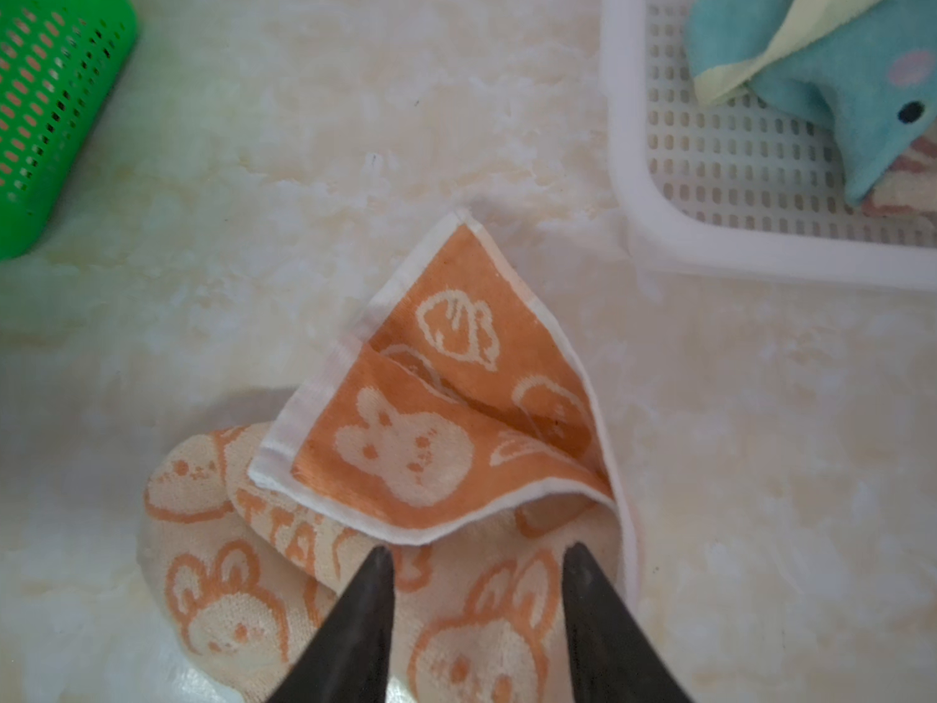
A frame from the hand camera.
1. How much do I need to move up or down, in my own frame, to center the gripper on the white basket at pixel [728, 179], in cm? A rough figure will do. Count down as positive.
-5
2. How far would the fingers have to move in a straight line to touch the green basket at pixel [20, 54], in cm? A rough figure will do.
33
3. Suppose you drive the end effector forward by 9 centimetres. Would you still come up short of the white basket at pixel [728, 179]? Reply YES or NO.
YES
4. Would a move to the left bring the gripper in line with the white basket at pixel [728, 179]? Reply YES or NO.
NO
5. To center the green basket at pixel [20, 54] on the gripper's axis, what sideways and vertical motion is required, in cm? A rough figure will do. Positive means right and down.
-24, -11
